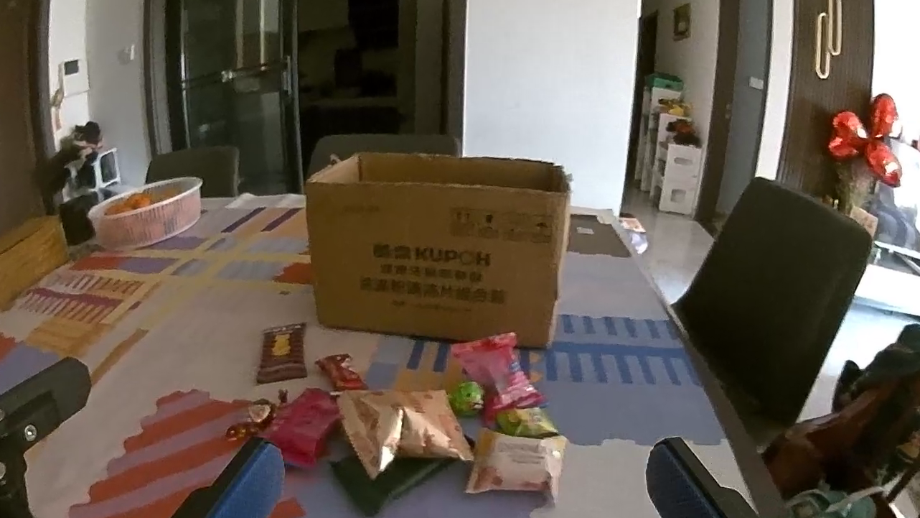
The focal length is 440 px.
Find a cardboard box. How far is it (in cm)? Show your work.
Position in the image: (425, 246)
Opposite edges: (308, 233), (563, 256)
Span in pixels = sqrt((563 - 308)^2 + (256 - 233)^2) = 256 px
Actual span ≈ 22.8 cm
Distance = focal length * actual span / span in pixels = 440 * 22.8 / 256 = 39.2 cm
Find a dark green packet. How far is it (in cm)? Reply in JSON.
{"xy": [401, 476], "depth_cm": 27.2}
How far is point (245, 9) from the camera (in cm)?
144.7
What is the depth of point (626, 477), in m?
0.283
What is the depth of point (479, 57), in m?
1.376
